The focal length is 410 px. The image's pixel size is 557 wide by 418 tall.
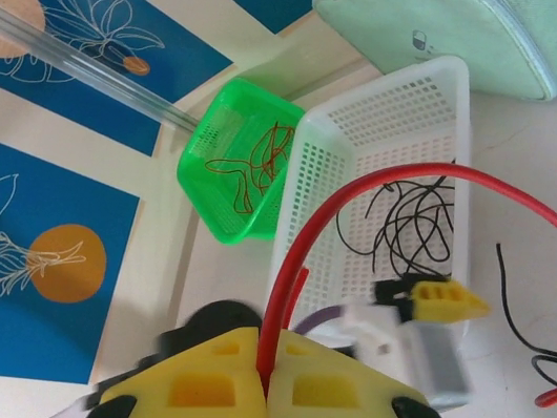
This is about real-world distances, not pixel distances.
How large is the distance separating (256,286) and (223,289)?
0.100 metres

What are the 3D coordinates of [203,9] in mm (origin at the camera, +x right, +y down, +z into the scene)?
(-135, -357, 725)

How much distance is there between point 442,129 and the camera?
1.871 ft

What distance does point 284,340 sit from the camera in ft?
0.278

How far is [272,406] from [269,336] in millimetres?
15

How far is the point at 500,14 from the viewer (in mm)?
373

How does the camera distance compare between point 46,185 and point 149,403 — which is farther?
point 46,185

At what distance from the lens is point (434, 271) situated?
0.488 metres

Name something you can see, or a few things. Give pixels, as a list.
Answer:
- thin red wire (429, 172)

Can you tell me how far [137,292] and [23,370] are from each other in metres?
0.260

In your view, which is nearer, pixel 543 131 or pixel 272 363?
pixel 272 363

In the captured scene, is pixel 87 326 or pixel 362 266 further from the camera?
pixel 87 326

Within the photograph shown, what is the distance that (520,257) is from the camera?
1.492 ft

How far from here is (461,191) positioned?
41.7 cm

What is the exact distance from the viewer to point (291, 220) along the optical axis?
0.595m

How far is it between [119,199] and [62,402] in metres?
0.427

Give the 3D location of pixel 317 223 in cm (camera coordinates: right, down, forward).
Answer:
(0.8, 0.3, 8.8)

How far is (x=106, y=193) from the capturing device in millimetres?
906
